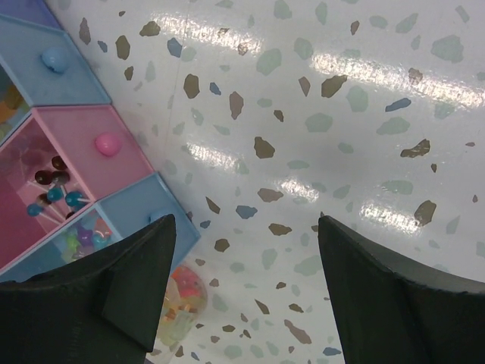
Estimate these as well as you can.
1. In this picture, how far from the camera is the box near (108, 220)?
About 20.4 cm
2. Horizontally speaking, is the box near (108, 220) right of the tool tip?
No
